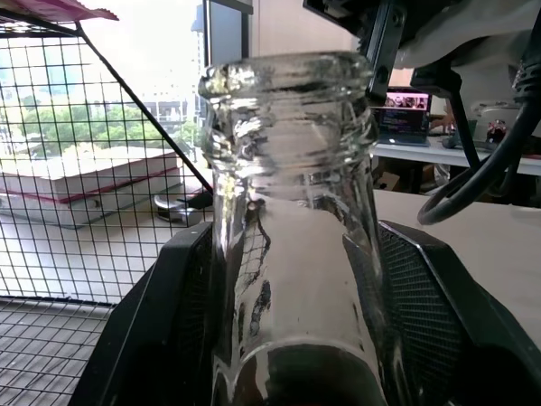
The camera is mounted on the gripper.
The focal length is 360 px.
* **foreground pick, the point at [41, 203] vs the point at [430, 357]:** the point at [430, 357]
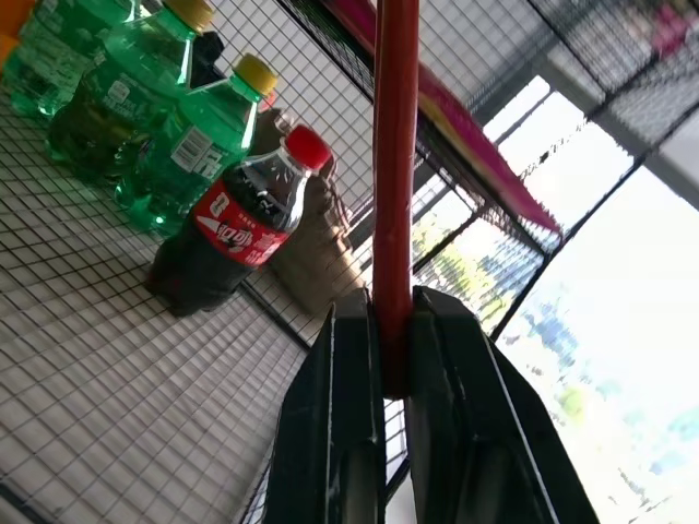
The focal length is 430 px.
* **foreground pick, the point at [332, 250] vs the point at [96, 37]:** the point at [96, 37]
